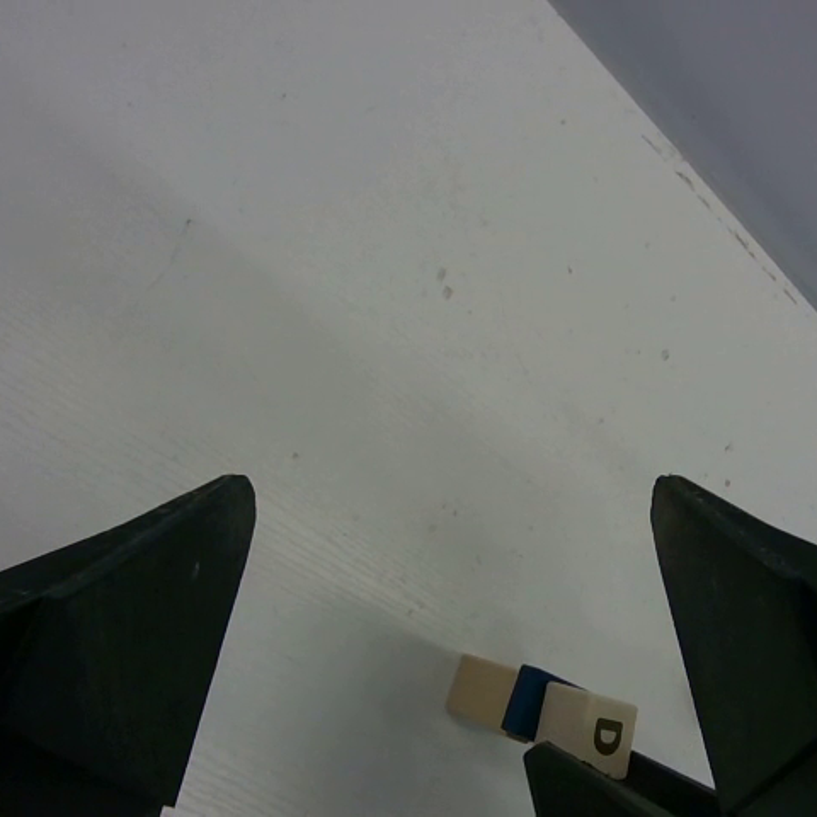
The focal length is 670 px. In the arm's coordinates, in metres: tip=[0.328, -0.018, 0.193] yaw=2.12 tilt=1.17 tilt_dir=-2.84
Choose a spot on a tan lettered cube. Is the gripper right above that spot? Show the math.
Tan lettered cube: pixel (586, 724)
Where the gripper would land: (242, 556)
Error right in the picture ≈ 0.131 m
Error up in the picture ≈ -0.072 m
Picture right, in the arm's axes = (cos(yaw), sin(yaw)) = (cos(2.12), sin(2.12)) = (-0.522, 0.853)
Picture up, in the arm's axes = (-sin(yaw), cos(yaw)) = (-0.853, -0.522)
Move = error right × picture right + error up × picture up = 0.131 × (-0.522, 0.853) + (-0.072) × (-0.853, -0.522) = (-0.007, 0.149) m
New position = tip + move = (0.328, -0.018) + (-0.007, 0.149) = (0.321, 0.131) m
Distance to move = √((-0.007)² + 0.149²) = 0.149 m
Lined up (within 0.02 m)? 0.149 ≥ 0.02, so no
